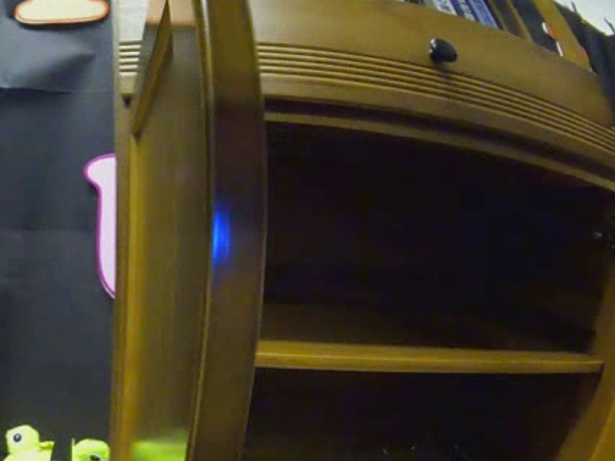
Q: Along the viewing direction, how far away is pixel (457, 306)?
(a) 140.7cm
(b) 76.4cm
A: (b) 76.4cm
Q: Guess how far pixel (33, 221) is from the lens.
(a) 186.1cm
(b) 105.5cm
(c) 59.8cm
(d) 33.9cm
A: (c) 59.8cm
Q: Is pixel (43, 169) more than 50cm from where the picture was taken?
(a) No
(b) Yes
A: (b) Yes
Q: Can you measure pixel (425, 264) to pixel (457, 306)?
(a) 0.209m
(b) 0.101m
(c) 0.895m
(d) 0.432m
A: (b) 0.101m
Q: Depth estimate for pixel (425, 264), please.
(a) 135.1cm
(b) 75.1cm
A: (b) 75.1cm
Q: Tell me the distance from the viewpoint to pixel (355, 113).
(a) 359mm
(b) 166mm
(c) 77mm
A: (a) 359mm
